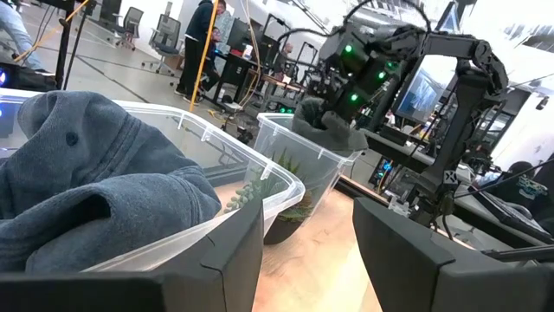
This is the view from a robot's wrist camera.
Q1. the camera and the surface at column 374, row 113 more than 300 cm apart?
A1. no

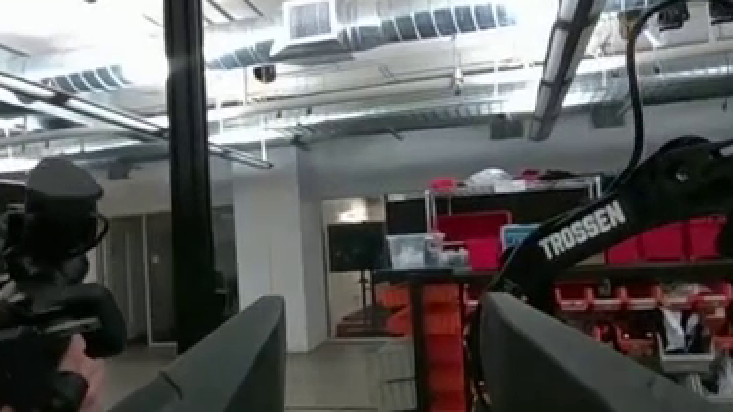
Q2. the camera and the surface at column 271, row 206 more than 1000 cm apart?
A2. no

